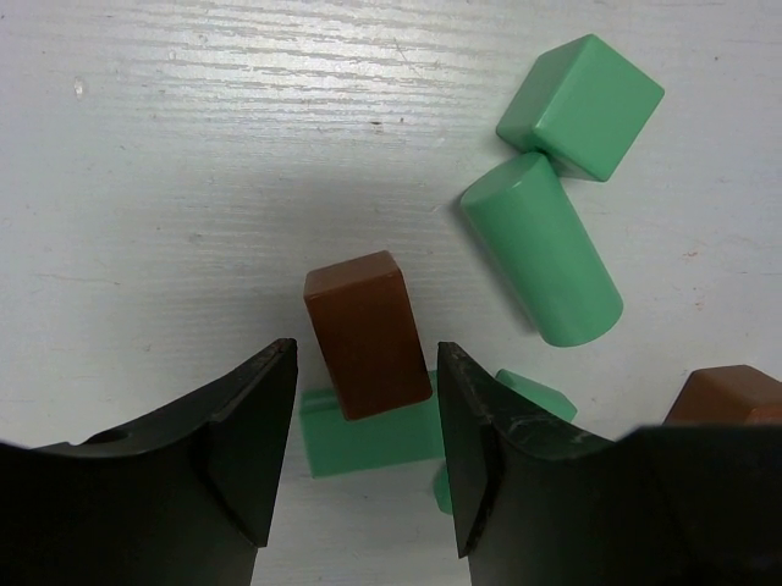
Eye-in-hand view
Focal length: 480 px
The estimated width of the green cylinder is 1 inch.
Depth-wise, of the flat green block at column 368, row 446 and the reddish-brown block at column 368, row 336, the nearer is the reddish-brown block.
Measured from the camera, the green cube is 5 inches away.
